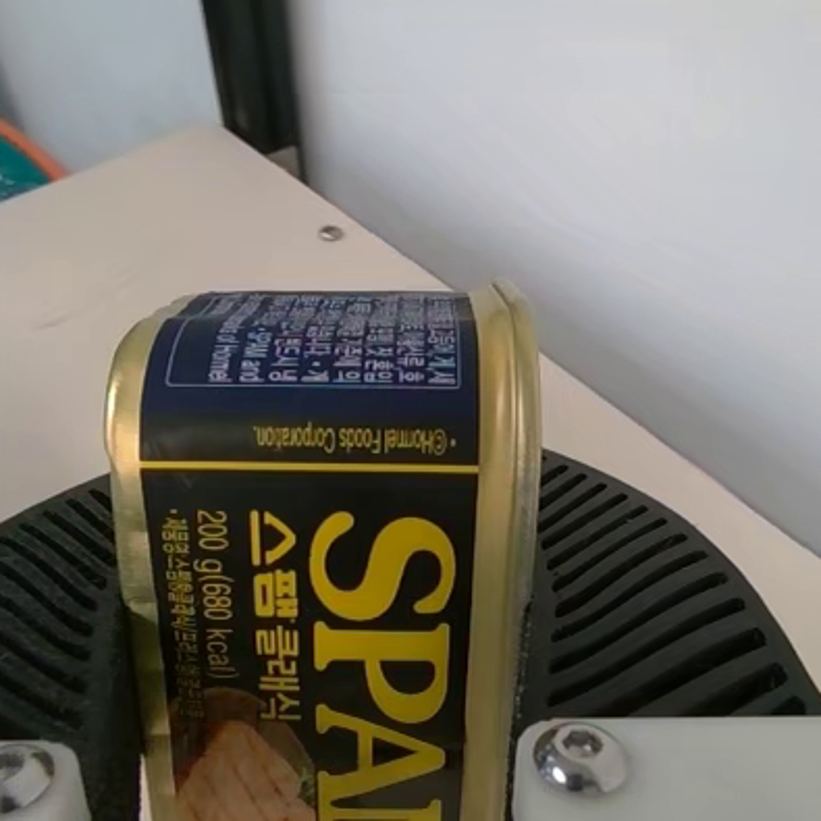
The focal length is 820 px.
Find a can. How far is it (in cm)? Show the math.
Pixel: (325, 454)
Edges: (129, 612), (524, 612)
Size in the image = 524 - 129 = 395 px
True size ≈ 4.4 cm
Depth = focal length * true size / size in the image = 820 * 4.4 / 395 = 9.1 cm
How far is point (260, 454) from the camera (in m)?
0.085
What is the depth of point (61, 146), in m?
0.913
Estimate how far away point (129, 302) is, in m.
0.451
